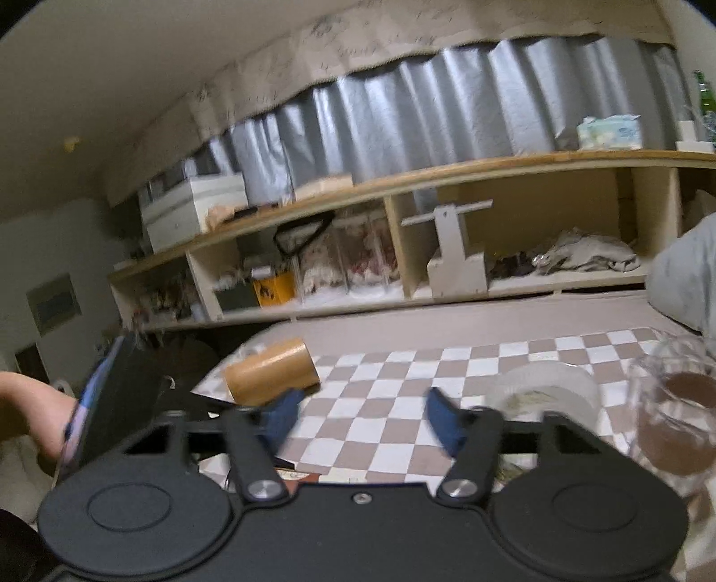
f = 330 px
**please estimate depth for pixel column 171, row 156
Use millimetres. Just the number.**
1241

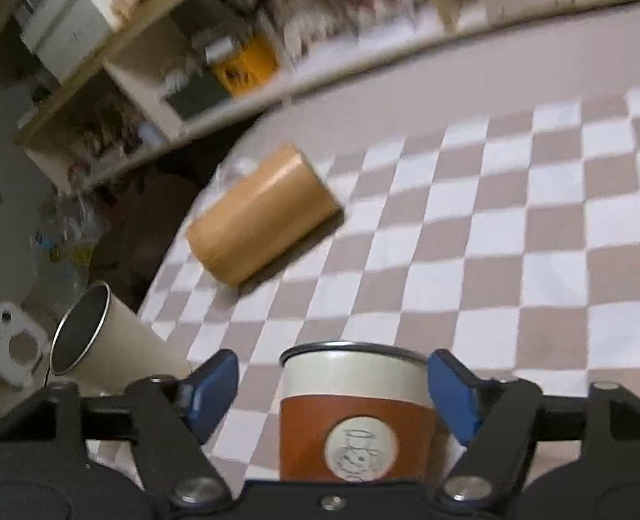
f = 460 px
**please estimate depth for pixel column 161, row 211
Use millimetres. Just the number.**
981

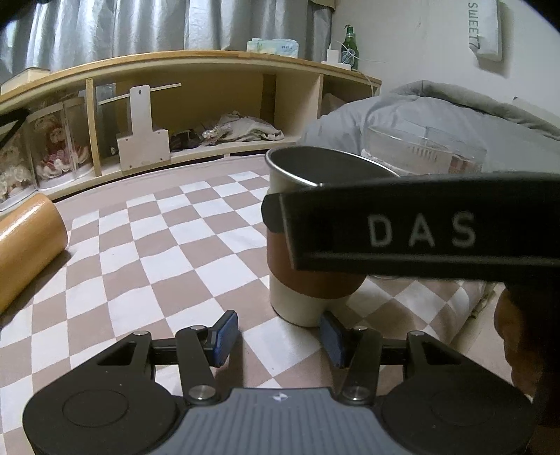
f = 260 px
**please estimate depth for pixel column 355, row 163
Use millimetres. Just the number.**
159

